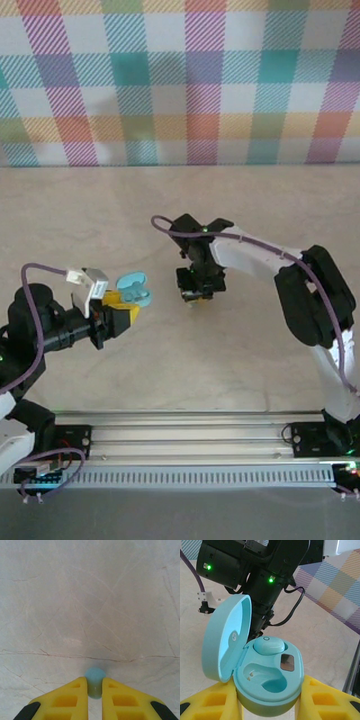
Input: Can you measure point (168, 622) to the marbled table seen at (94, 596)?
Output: 1.8 inches.
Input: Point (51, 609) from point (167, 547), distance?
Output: 2.8 inches.
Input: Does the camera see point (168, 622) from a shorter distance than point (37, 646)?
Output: Yes.
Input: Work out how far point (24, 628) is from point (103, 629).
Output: 2.2 inches.
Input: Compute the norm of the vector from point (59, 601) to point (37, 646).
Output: 1.6 inches.
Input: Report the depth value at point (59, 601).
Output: 3.6 inches.
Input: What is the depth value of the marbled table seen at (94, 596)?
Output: 3.3 inches.
